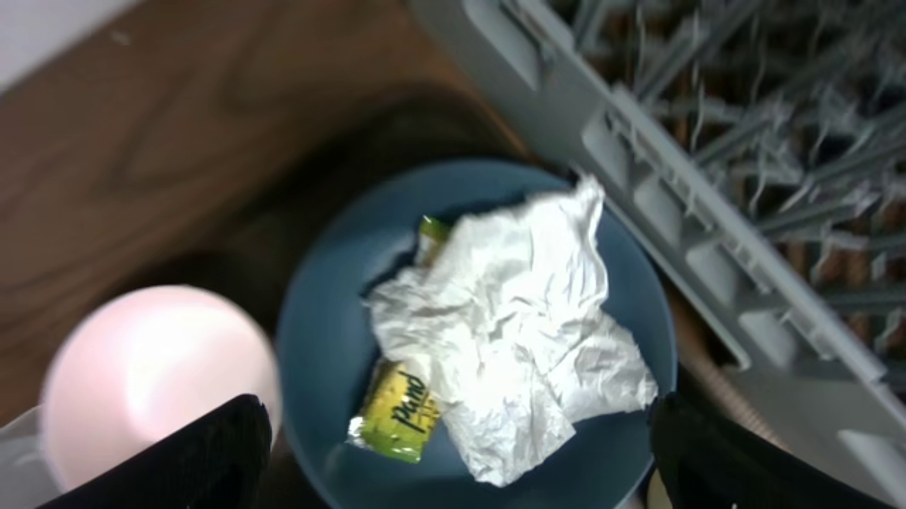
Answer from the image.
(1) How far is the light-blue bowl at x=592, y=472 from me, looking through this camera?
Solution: 23.7 cm
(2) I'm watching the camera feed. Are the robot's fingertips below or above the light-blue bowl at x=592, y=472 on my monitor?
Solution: above
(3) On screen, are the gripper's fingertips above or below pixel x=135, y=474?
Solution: above
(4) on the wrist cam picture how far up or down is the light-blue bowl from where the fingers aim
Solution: down 13.3 cm
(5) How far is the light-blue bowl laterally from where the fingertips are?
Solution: right 7.1 cm
